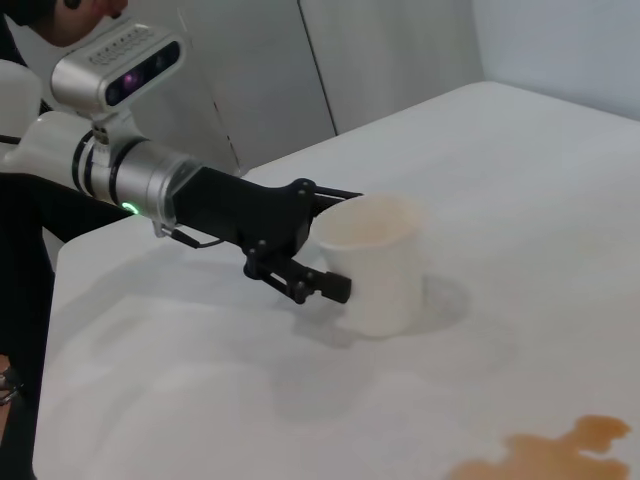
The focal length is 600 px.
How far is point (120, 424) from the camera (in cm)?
41.0
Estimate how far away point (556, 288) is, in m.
0.42
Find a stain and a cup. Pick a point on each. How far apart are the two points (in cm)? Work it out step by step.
Stain: at (534, 457), depth ≈ 31.0 cm
Cup: at (367, 235), depth ≈ 42.6 cm
Difference across the image ≈ 13.7 cm
Depth difference = 42.6 − 31.0 = 11.6 cm
Total distance = √(difference across the image² + depth difference²) = √(13.7² + 11.6²) = 18.0 cm
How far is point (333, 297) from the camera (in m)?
0.39
